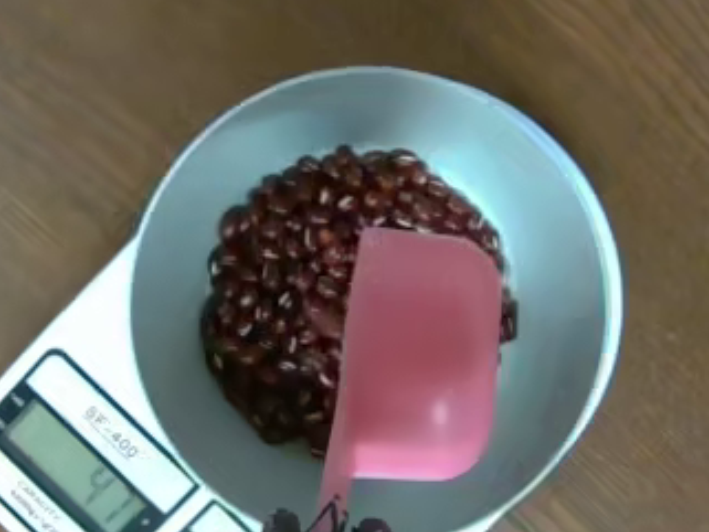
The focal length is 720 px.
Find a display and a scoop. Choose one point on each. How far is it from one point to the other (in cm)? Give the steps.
Display: at (60, 455), depth: about 24.3 cm
Scoop: at (414, 420), depth: about 11.4 cm
Difference in the image plane: about 11.2 cm
Depth difference = 24.3 - 11.4 = 12.9 cm
Distance = sqrt(difference in the image plane^2 + depth difference^2) = sqrt(11.2^2 + 12.9^2) = 17.1 cm
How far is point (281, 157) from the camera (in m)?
0.209
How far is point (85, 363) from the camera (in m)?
0.239
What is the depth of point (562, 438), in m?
0.180
